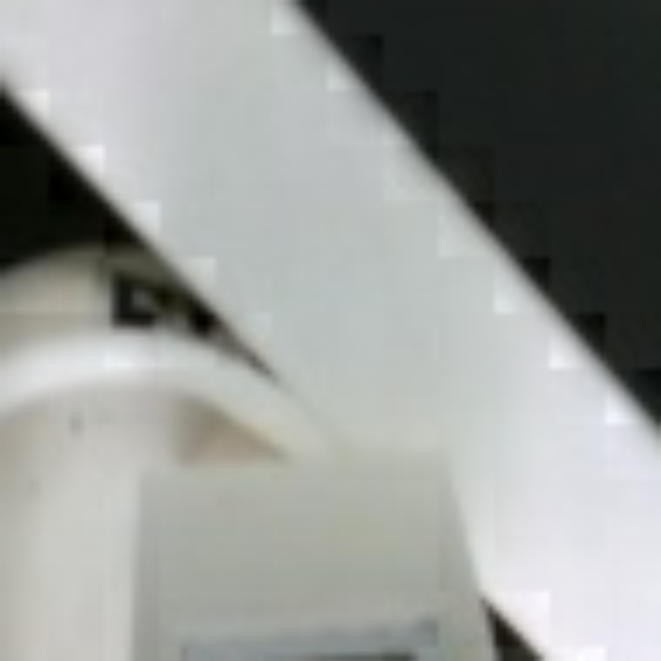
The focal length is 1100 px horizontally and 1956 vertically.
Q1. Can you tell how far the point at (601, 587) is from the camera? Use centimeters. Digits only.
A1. 14.2

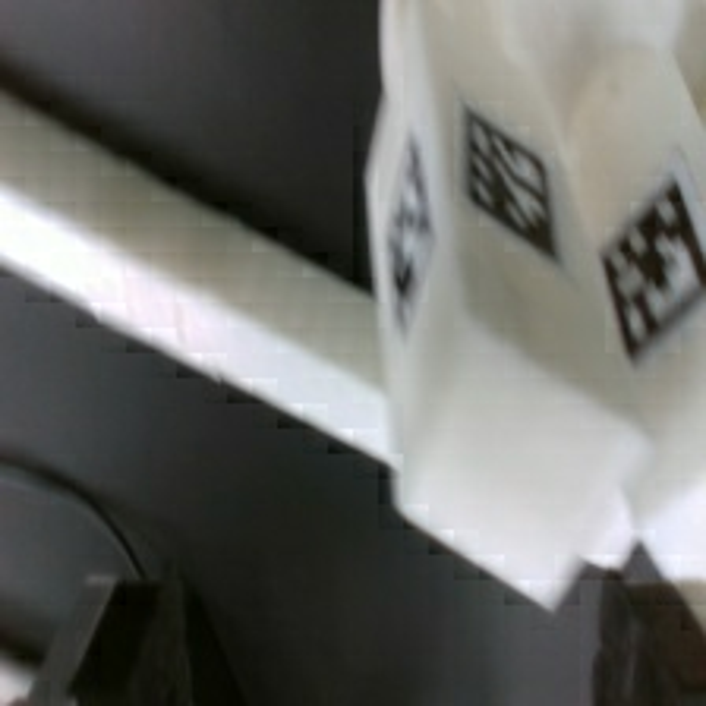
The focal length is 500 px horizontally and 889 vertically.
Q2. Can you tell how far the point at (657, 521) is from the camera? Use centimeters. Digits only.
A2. 10.9

